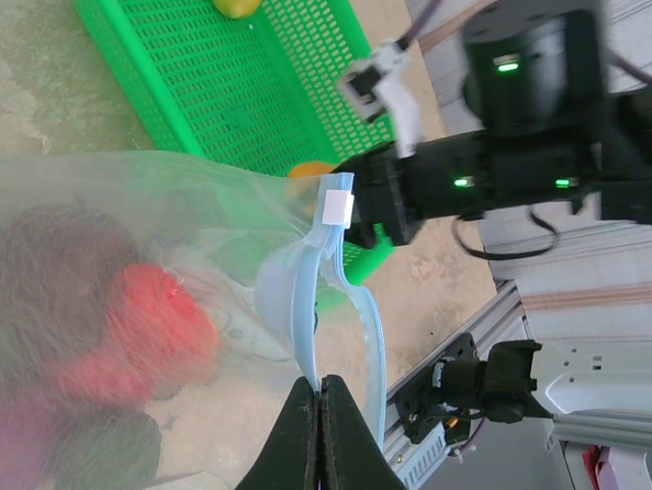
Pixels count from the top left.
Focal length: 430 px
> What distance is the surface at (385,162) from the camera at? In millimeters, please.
about 279 mm
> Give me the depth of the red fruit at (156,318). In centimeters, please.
about 30.3 cm
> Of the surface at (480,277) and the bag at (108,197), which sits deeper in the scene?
the surface at (480,277)
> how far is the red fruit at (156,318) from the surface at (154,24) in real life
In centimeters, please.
about 27.8 cm
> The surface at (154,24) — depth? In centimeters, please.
about 39.4 cm
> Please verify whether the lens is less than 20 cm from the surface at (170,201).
no
